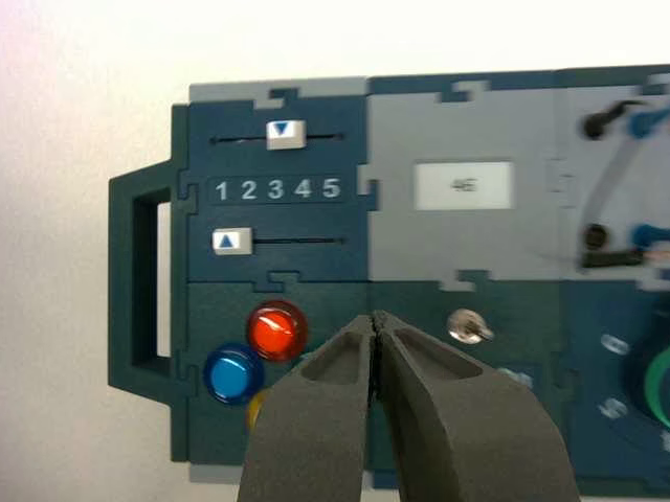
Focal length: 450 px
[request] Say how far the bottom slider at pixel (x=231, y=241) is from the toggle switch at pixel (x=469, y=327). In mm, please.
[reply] 129 millimetres
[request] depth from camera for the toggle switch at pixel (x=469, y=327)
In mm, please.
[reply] 224 millimetres
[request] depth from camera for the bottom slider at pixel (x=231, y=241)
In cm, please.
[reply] 23.0 centimetres
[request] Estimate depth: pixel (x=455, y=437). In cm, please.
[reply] 7.0 centimetres
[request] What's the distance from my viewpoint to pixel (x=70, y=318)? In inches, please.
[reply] 13.7 inches
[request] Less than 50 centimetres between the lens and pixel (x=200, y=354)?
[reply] Yes
